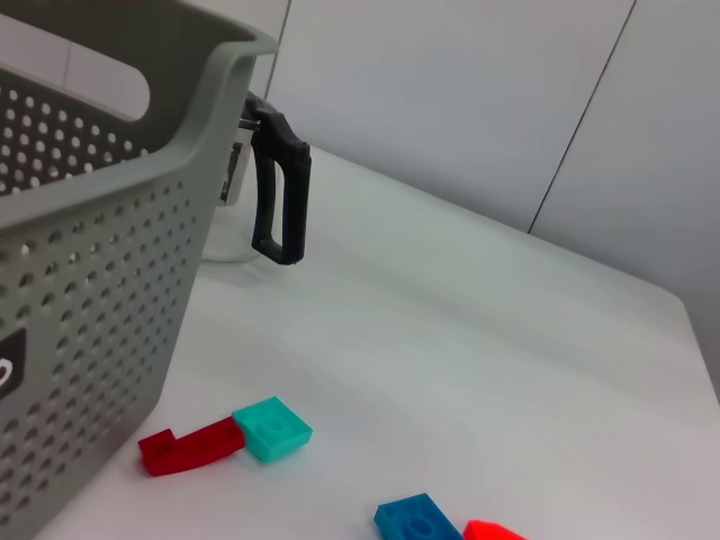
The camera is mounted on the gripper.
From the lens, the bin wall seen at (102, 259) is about 23 cm away.
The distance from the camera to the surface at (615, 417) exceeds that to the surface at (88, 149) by 16 cm.
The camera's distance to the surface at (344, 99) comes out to 88 cm.
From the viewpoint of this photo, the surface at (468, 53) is 82 cm away.
